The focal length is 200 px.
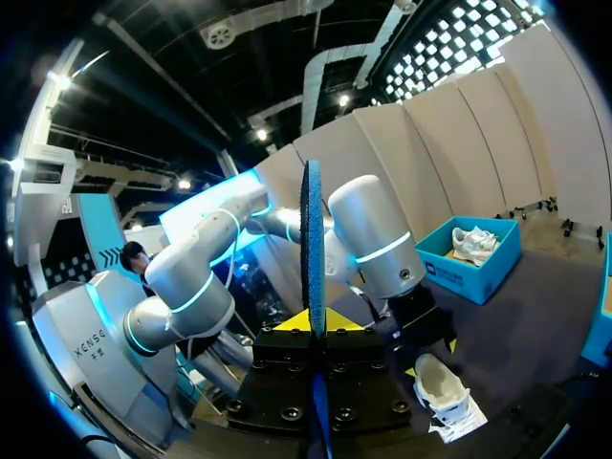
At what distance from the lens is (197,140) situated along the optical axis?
13.070ft

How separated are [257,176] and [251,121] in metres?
4.00

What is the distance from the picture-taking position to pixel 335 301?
998mm

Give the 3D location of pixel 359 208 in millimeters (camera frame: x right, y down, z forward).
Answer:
(54, -36, 275)

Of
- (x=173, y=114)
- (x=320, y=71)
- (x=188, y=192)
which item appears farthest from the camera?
(x=188, y=192)

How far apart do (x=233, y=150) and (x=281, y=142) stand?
150.0cm

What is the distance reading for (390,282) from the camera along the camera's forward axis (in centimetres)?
27.4

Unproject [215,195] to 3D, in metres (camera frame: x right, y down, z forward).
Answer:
(-0.958, -0.364, 1.653)

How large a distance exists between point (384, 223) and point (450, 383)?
39.0cm

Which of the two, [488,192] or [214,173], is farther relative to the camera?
[214,173]

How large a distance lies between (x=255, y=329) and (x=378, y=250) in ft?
7.58

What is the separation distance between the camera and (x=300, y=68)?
11.502 feet

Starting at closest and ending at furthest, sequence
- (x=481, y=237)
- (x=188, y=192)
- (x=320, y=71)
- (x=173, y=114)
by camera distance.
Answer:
(x=481, y=237)
(x=173, y=114)
(x=320, y=71)
(x=188, y=192)

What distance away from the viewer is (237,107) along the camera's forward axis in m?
3.95

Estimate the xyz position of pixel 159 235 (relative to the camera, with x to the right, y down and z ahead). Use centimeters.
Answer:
(-248.0, 0.9, 238.5)

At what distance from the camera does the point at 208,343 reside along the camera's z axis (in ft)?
3.41

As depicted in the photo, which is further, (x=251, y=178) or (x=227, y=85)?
(x=227, y=85)

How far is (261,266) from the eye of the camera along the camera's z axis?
222.0 cm

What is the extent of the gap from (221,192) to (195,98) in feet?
10.43

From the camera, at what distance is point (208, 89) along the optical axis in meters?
2.85

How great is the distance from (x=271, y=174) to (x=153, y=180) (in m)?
4.74

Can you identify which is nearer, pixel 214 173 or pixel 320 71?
pixel 320 71

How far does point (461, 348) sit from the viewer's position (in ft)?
1.21
